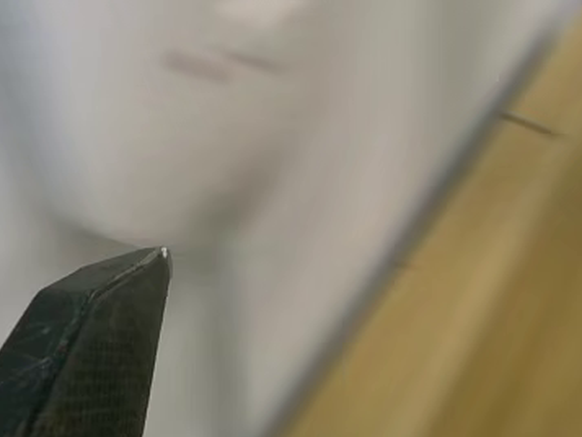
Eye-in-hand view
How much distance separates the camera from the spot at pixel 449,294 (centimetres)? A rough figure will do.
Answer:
36 cm or so.
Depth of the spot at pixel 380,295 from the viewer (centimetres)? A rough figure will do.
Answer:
About 37 cm.
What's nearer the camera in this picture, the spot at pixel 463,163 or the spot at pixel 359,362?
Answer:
The spot at pixel 359,362 is in front.
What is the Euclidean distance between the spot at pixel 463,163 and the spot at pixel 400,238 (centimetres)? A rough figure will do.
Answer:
About 10 cm, straight-line.
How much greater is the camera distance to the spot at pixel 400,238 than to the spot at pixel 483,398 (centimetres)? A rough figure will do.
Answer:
Approximately 8 cm.
